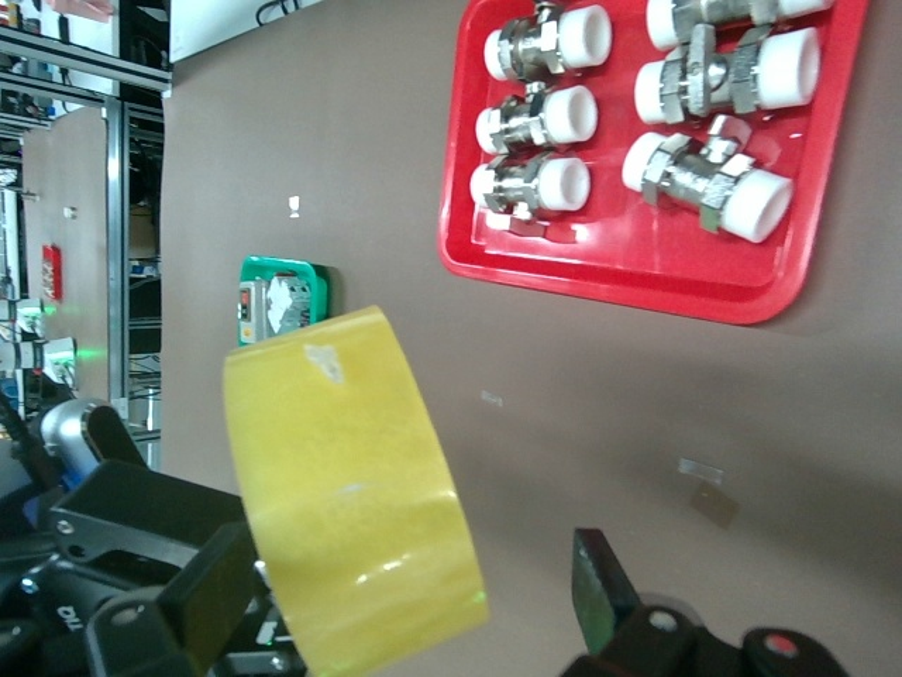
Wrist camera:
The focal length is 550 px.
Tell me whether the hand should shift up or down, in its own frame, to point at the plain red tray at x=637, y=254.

Up.

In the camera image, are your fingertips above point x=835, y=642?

Yes.

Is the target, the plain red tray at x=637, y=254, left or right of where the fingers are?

Right.

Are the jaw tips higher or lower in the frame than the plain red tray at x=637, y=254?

Lower.

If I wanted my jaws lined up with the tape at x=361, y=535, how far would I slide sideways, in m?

Left 0.011 m.

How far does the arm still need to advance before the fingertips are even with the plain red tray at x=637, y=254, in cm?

26.7 cm.

